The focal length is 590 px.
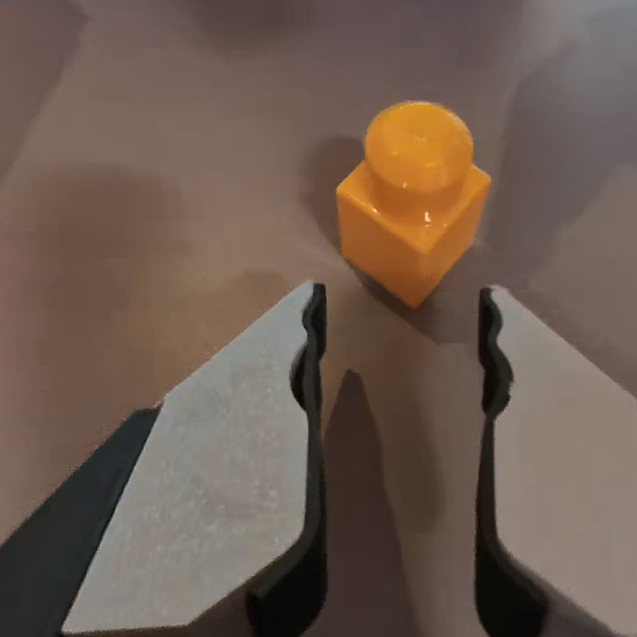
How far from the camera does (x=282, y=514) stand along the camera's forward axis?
0.250ft

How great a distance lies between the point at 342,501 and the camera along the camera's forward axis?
16.8 centimetres

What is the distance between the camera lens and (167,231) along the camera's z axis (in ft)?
0.675

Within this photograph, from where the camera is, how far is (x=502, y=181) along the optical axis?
0.204m

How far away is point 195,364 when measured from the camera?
18.7cm

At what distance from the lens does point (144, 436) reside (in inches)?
3.64

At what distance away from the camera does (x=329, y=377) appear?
0.182 m

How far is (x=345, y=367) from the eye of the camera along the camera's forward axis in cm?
18.3

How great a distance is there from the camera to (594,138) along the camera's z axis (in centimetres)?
20.7
